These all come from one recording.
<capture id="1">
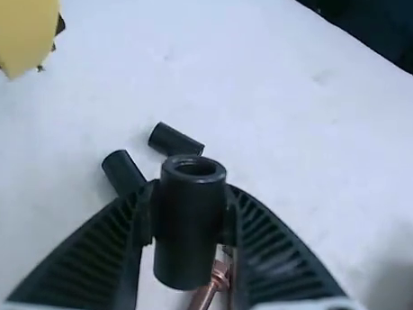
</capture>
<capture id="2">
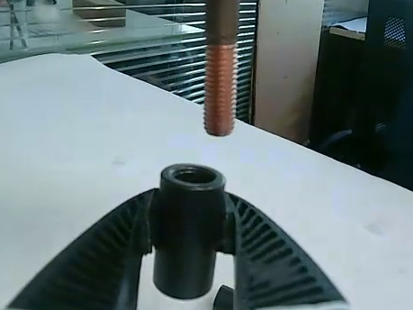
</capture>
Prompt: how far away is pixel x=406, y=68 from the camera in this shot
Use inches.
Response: 25.8 inches.

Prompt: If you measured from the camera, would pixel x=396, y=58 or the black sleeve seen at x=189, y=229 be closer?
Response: The black sleeve seen at x=189, y=229.

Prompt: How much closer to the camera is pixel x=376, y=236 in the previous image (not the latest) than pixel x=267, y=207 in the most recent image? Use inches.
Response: 5.3 inches.

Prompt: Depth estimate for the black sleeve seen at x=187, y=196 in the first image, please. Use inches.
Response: 4.6 inches.

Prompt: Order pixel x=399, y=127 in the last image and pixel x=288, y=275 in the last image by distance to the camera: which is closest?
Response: Pixel x=288, y=275 in the last image.

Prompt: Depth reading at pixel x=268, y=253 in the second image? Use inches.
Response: 3.9 inches.

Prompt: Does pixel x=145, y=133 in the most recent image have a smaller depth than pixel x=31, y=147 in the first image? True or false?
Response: False.

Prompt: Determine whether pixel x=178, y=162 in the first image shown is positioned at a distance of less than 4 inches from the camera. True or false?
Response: False.

